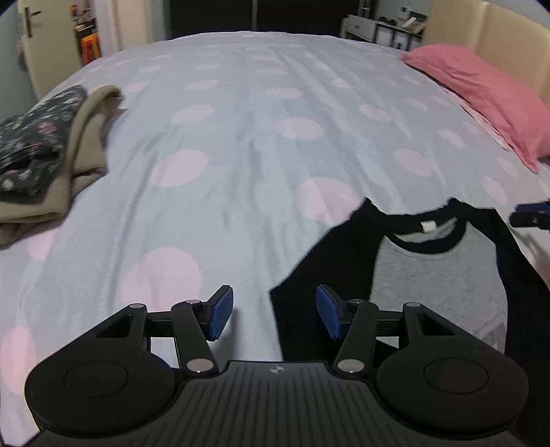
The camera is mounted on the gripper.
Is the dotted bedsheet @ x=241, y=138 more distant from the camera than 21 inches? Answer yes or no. No
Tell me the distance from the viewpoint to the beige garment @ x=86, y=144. Roughly 9.9 inches
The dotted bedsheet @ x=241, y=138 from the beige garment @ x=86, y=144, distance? Roughly 8.4 inches
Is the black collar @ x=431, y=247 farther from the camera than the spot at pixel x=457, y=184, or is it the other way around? The spot at pixel x=457, y=184
